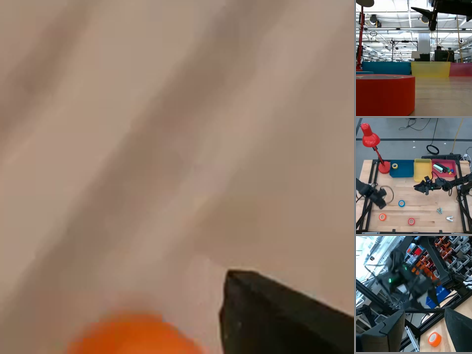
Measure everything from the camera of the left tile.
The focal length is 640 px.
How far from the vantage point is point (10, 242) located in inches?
8.95

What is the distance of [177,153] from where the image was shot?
250mm

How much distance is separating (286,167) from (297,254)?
0.04m

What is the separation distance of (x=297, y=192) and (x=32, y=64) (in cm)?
12.1

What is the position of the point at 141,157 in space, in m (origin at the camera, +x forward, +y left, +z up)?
(0.244, 0.014, 0.007)

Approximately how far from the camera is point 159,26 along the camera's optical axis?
23.7 centimetres

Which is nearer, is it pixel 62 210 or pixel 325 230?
pixel 62 210

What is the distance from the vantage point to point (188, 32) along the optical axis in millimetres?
243

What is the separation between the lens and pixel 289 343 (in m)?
0.09

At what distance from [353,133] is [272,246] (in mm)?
56

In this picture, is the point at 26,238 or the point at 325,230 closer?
the point at 26,238

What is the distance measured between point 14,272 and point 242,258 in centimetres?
9.4

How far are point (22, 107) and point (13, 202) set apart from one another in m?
0.03

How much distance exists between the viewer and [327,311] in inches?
3.69

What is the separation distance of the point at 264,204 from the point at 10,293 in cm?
10.7

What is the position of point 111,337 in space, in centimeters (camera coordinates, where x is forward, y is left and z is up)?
(24.6, 2.5, -6.1)

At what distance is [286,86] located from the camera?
0.27 metres

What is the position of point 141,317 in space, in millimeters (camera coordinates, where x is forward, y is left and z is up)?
(256, 15, -55)

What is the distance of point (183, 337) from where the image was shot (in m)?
0.26

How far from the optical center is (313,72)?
0.27 metres
